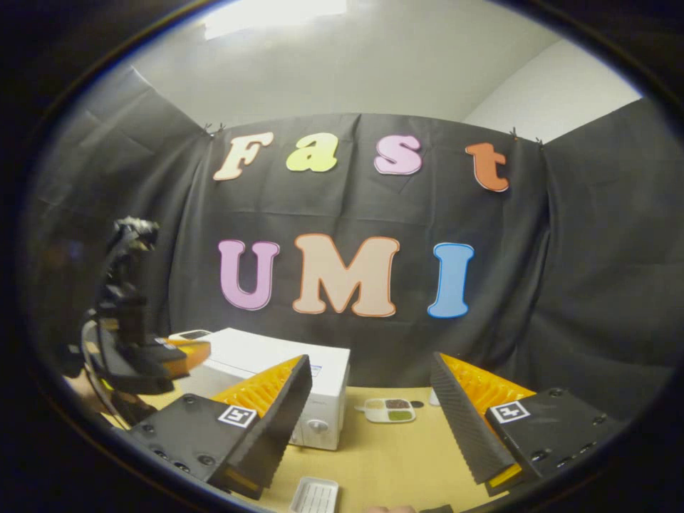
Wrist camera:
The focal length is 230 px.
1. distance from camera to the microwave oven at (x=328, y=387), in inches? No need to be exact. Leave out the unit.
15
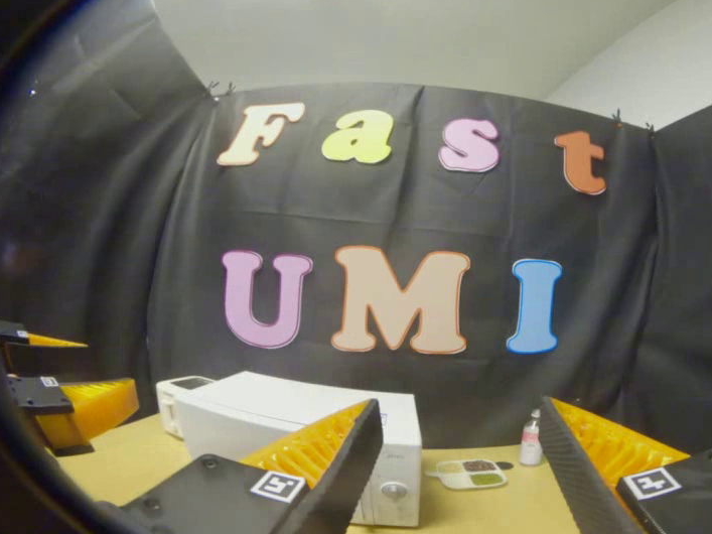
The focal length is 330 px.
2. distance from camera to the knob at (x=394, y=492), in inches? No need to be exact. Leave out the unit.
16
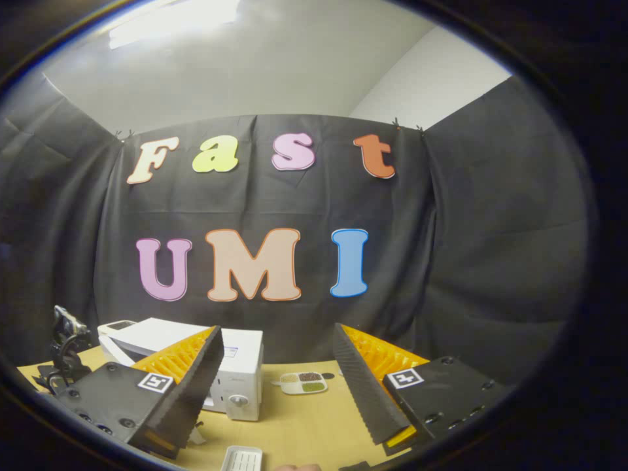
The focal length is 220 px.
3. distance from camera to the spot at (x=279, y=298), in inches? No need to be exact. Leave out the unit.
30
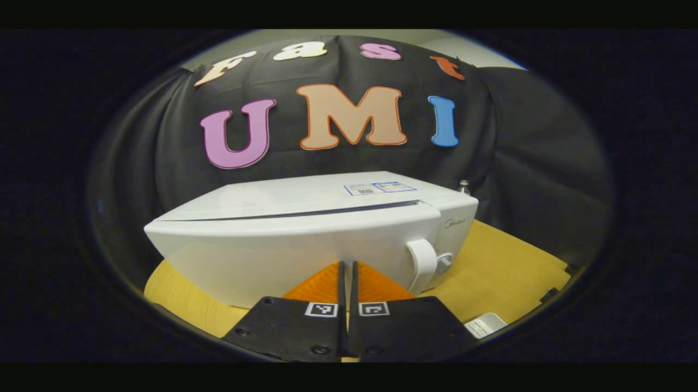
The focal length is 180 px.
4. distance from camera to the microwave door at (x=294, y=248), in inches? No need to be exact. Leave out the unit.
5
